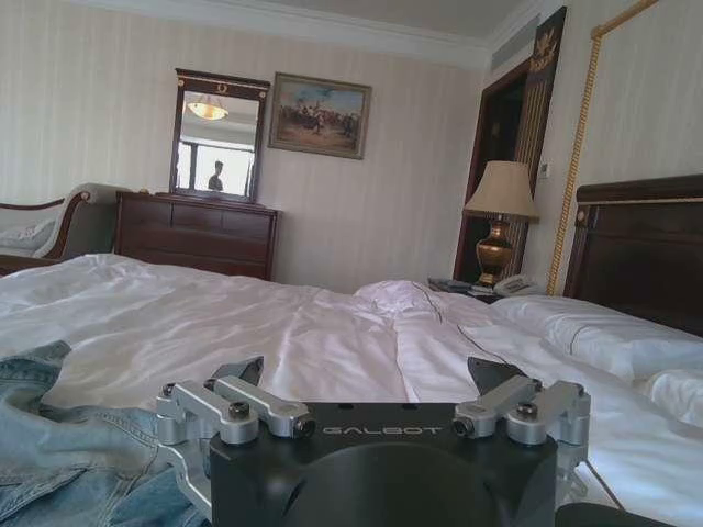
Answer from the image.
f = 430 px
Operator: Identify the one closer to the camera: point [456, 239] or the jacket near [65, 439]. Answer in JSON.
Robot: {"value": "jacket near [65, 439]"}
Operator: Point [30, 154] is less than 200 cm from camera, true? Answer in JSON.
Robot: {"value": false}
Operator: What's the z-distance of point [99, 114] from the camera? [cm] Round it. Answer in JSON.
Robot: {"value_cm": 341}
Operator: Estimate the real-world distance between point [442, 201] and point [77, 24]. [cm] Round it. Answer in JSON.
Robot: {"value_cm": 324}
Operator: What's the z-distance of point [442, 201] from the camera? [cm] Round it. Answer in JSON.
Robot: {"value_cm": 373}
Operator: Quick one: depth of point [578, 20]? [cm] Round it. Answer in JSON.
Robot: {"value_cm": 233}
